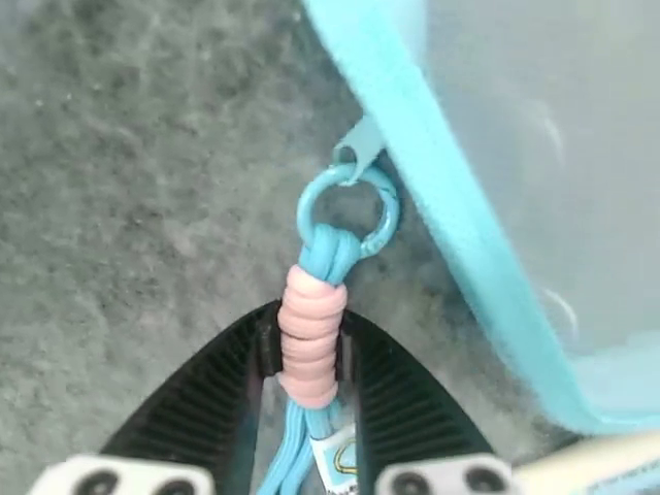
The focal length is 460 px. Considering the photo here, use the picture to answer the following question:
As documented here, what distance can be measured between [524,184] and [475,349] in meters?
0.05

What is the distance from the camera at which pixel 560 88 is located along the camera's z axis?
9.8cm

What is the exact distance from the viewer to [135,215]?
11.4 centimetres

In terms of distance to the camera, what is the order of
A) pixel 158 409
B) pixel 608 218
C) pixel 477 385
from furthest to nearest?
1. pixel 477 385
2. pixel 608 218
3. pixel 158 409

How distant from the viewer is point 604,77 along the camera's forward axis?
9.7 cm

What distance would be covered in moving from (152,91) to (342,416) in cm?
10.0

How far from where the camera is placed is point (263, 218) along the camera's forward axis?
11.3cm

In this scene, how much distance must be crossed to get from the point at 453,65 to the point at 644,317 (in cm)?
8.5

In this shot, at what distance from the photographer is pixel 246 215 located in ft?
0.37

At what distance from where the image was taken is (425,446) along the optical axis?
84 millimetres

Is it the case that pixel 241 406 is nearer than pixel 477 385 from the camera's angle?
Yes

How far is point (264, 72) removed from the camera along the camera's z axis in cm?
9.8

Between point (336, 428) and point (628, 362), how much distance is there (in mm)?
85

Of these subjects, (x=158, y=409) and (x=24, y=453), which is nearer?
(x=158, y=409)

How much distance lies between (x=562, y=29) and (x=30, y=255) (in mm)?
135

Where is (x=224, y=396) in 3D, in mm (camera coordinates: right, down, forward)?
(-24, 31, 96)

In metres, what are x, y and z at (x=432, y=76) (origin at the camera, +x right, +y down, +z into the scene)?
(0.020, -0.036, 0.098)

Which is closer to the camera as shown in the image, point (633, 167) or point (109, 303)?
point (633, 167)

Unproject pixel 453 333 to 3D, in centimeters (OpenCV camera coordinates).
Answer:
(3.2, 2.4, 12.9)

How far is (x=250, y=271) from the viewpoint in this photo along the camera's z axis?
0.12m

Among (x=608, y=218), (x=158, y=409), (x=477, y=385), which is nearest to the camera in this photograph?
(x=158, y=409)

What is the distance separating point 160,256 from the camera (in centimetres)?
11.9
